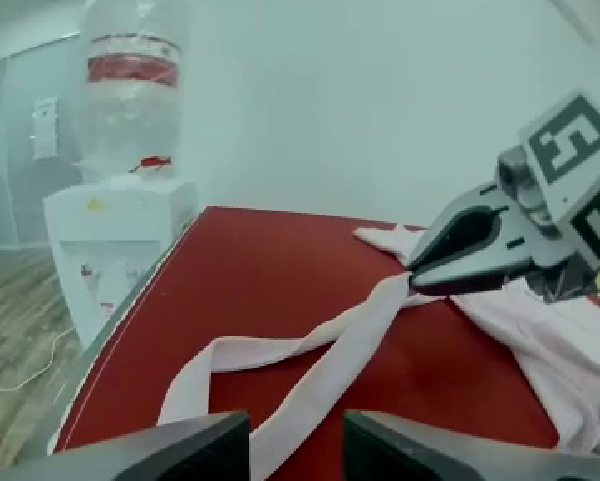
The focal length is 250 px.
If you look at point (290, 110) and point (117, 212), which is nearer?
point (117, 212)

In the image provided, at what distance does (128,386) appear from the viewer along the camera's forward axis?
130mm

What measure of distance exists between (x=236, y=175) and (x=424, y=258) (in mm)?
662

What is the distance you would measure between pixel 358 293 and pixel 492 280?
0.569ft

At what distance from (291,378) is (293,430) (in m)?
0.047

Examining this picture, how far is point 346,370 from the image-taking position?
0.152 m

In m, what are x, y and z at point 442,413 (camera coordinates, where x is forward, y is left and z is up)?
(0.138, -0.105, -0.119)

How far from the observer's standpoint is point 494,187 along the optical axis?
18.3 centimetres

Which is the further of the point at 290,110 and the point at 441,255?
the point at 290,110

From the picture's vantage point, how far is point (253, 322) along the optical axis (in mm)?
225

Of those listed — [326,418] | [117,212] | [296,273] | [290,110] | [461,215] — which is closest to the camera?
[326,418]

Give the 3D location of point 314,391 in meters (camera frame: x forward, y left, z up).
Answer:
(0.138, -0.010, -0.094)

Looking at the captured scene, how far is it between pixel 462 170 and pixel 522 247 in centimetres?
93.2

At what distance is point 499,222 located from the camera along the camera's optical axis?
0.162 metres

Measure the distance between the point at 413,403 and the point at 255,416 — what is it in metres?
0.113

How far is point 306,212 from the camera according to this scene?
2.711 ft

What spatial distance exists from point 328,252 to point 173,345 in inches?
12.77

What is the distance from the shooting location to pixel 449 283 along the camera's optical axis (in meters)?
0.175

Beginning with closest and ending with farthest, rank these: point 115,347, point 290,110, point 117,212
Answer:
point 115,347, point 117,212, point 290,110

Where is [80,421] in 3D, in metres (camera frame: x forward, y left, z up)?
(0.096, 0.135, -0.102)

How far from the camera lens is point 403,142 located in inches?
32.20

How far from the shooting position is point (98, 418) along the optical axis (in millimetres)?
102

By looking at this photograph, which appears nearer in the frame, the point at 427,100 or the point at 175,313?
the point at 175,313
